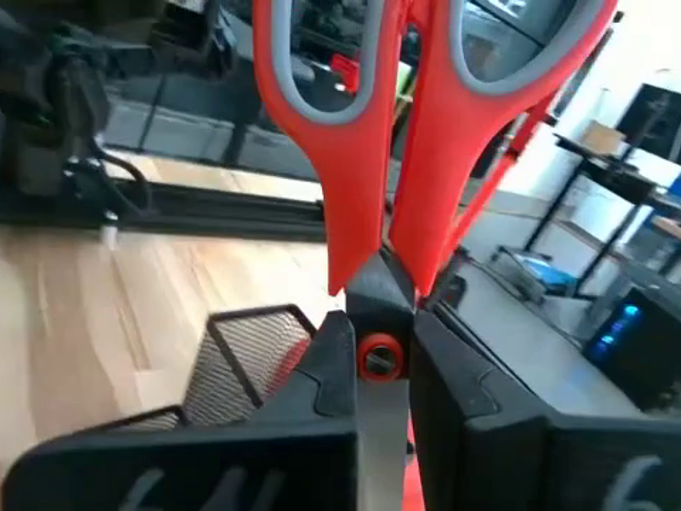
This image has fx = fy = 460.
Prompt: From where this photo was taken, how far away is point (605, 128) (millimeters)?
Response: The distance between the lens and point (605, 128) is 2838 millimeters.

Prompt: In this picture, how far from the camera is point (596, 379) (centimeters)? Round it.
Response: The estimated depth of point (596, 379) from the camera is 244 centimeters.

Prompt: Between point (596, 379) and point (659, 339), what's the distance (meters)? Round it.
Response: Point (659, 339) lies at a distance from point (596, 379) of about 0.37 meters.

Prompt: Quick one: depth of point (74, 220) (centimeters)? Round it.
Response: Along the camera's viewing axis, point (74, 220) is 38 centimeters out.

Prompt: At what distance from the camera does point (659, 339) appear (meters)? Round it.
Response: Relative to the camera, point (659, 339) sits at a depth of 2.31 meters.

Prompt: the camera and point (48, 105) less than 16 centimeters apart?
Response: No.

